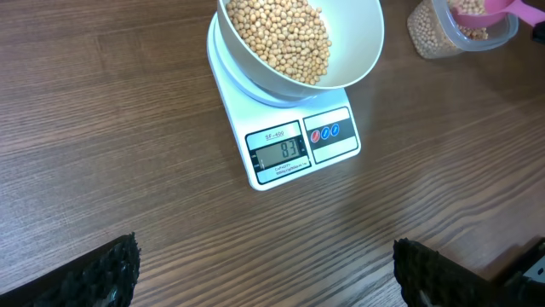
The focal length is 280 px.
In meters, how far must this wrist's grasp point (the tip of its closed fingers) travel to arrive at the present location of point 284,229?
0.216

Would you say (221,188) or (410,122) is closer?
(221,188)

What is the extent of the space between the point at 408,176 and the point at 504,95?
29.3 cm

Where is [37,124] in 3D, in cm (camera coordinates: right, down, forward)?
(-21.0, -2.6, 24.4)

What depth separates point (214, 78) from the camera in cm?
30.9

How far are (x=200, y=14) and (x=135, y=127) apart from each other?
0.152m

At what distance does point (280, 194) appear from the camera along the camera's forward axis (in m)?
0.311

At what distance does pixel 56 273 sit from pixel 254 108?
242 mm

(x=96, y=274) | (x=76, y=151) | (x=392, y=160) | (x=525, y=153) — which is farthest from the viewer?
(x=525, y=153)

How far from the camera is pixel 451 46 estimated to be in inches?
15.23

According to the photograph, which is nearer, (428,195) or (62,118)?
(62,118)

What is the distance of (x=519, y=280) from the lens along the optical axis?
393 mm

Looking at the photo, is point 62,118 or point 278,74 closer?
point 278,74

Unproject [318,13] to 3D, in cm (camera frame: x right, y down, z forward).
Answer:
(5.2, -16.2, 31.7)

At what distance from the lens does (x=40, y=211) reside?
0.763ft

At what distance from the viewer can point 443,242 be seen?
0.386 meters

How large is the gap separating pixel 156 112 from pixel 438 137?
0.393 metres

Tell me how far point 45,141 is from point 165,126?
102 mm

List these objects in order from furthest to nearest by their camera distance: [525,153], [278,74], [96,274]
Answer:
[525,153], [278,74], [96,274]

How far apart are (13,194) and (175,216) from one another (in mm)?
132

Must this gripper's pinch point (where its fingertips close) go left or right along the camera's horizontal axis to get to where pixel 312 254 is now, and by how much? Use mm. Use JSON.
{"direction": "right", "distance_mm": 45}

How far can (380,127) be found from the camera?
38.0 centimetres

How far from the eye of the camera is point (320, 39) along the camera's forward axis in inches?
12.13

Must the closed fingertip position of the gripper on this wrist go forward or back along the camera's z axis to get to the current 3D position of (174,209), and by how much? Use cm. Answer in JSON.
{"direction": "forward", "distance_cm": 17.4}

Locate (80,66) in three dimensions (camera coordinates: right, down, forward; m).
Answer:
(-0.187, -0.085, 0.264)

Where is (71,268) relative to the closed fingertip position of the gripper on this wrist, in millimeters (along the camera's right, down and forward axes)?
(-49, -5, -27)

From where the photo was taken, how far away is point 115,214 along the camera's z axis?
0.252 meters
